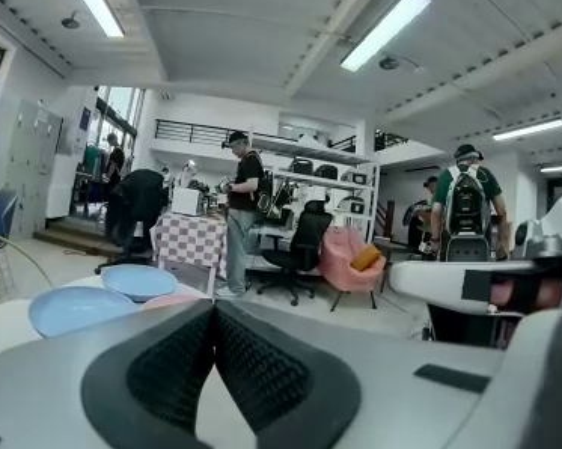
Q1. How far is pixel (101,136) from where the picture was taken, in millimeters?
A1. around 3890 mm

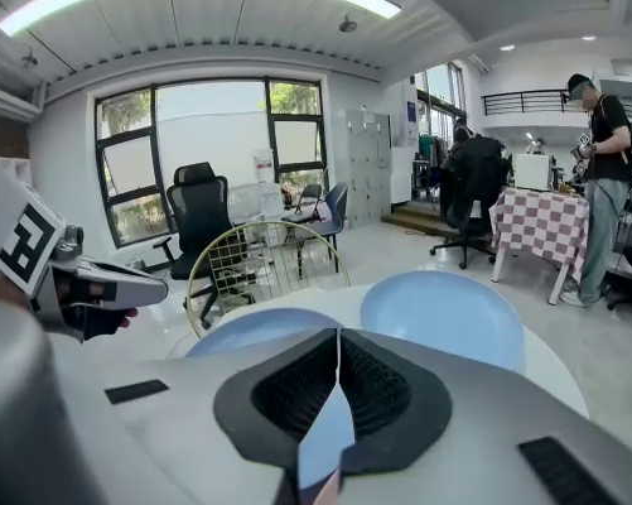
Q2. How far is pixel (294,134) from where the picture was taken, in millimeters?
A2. around 2785 mm

